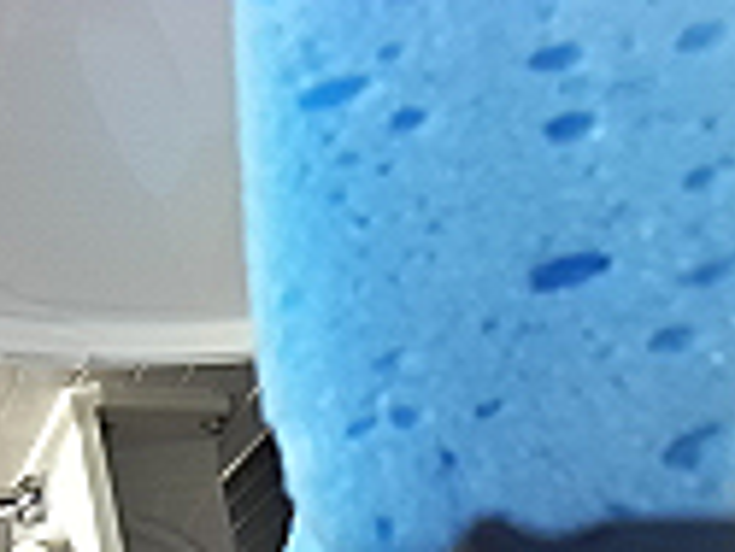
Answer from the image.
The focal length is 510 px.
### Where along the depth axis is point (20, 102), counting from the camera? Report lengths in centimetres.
roughly 17 centimetres

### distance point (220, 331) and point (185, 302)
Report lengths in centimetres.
roughly 2 centimetres

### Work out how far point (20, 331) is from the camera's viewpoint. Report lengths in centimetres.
roughly 20 centimetres

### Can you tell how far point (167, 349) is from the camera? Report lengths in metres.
roughly 0.23 metres

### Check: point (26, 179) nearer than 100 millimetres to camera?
no

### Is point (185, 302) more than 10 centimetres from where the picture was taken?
yes

